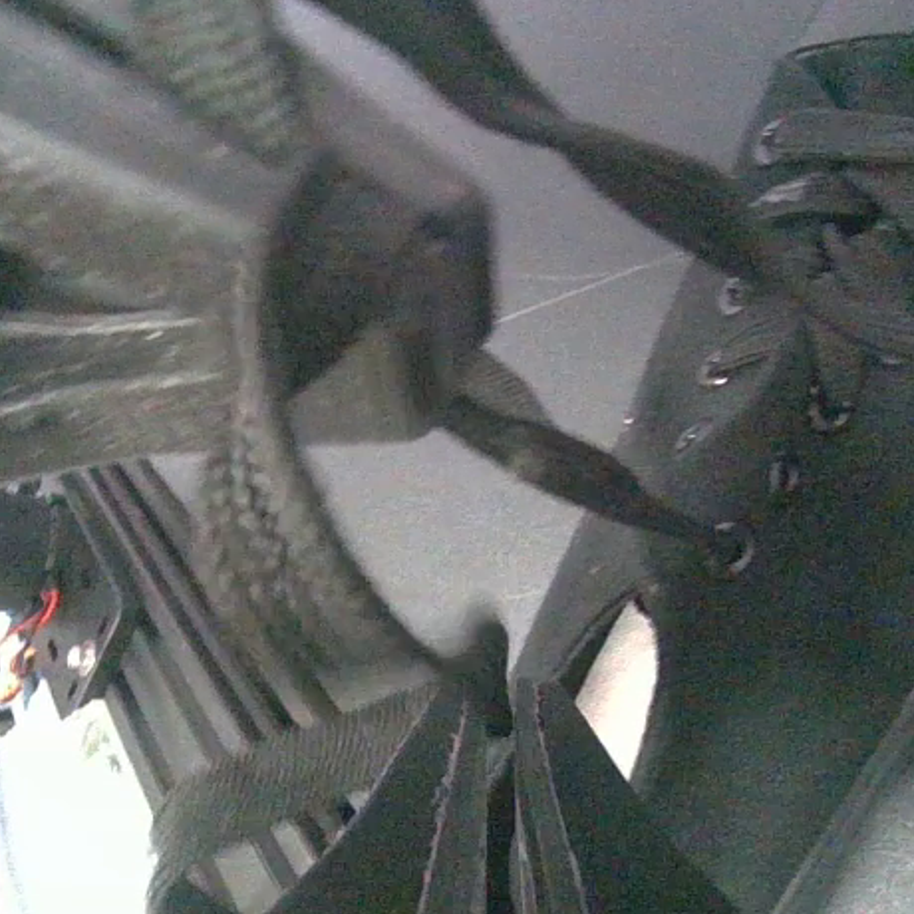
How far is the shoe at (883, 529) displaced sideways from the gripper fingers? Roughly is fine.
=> My estimate is 6 cm right.
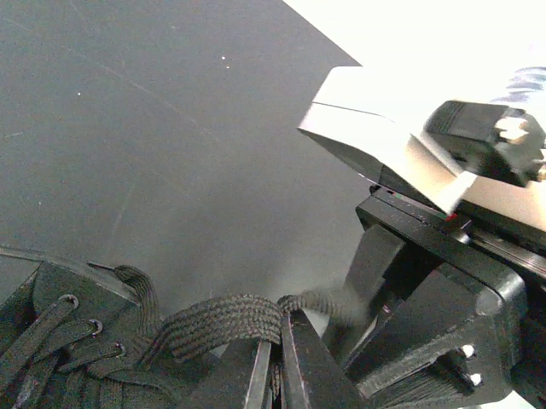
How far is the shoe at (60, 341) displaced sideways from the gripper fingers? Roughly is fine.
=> My estimate is 9 cm left.
